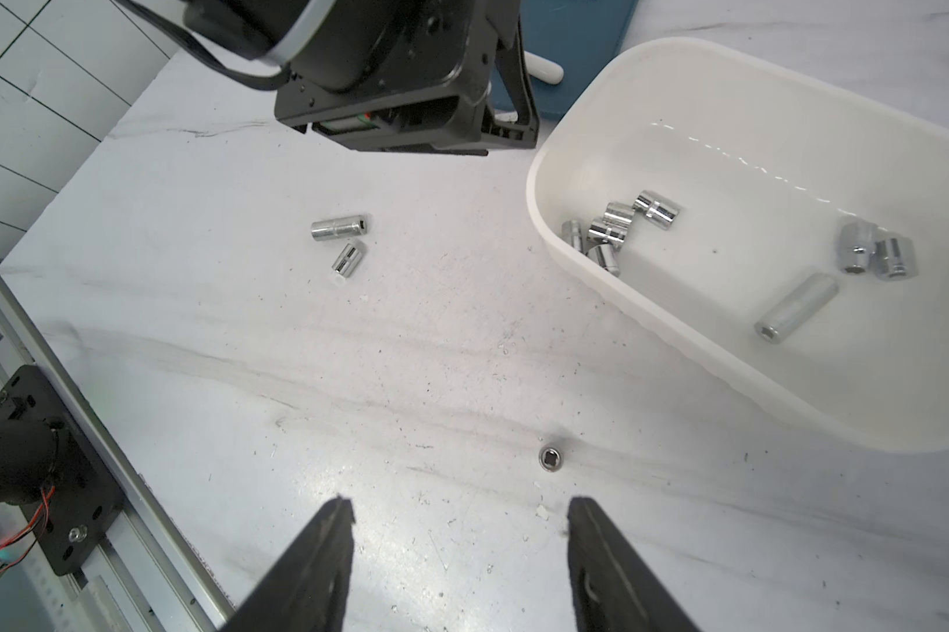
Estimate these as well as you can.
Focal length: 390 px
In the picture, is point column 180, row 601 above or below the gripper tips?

Below.

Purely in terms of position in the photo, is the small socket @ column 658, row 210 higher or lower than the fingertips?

Higher.

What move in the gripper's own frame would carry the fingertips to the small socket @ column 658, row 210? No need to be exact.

Right: 145mm / up: 11mm / forward: 226mm.

